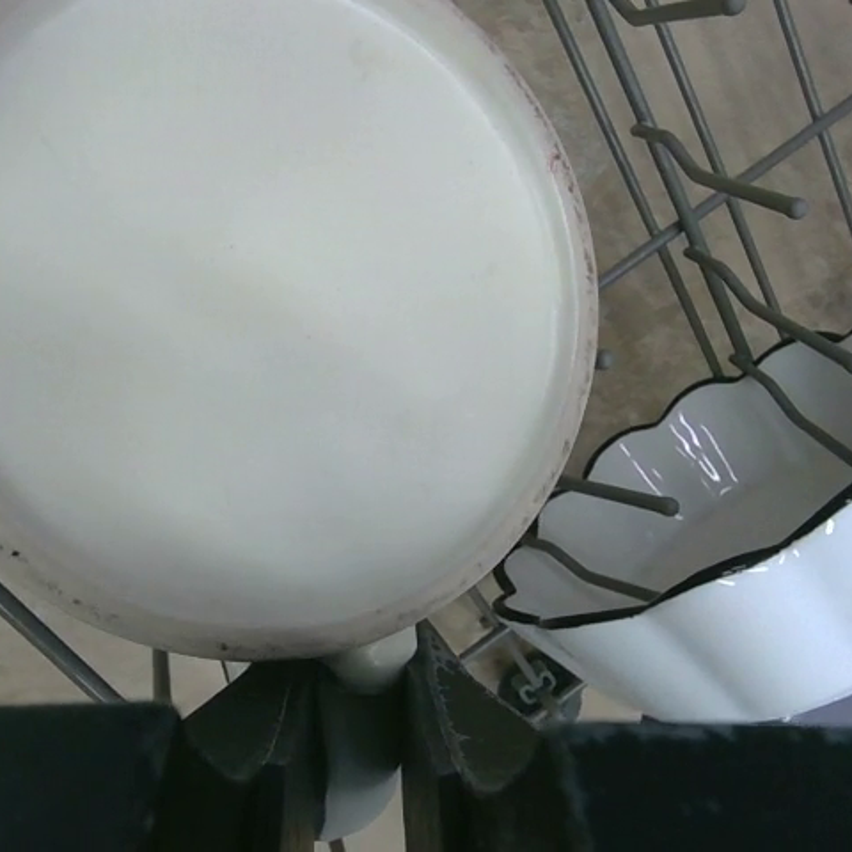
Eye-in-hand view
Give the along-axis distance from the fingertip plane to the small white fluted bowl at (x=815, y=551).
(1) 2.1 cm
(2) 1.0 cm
2
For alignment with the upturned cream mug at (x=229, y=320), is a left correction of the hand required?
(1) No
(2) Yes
2
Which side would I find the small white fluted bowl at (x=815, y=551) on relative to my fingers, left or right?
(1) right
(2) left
1
